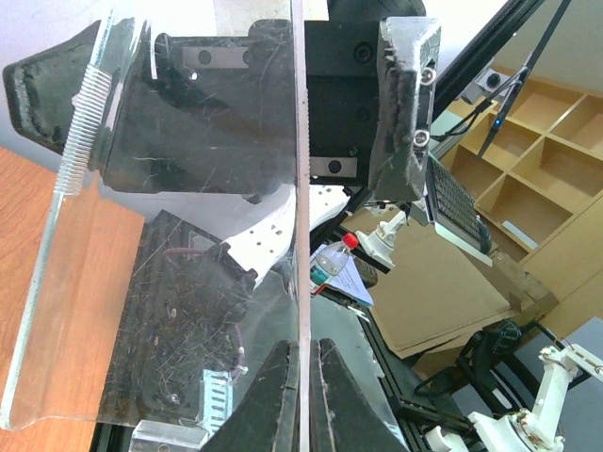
The surface at (498, 156) — depth, in cm? Leave out the unit. Answer: 401.7
Identify the one closer to the camera: the surface at (453, 97) or the surface at (354, 149). Answer: surface at (354, 149)
Is the surface at (27, 232) farther from the camera than the surface at (516, 143), or is it the other way around? Answer: surface at (516, 143)
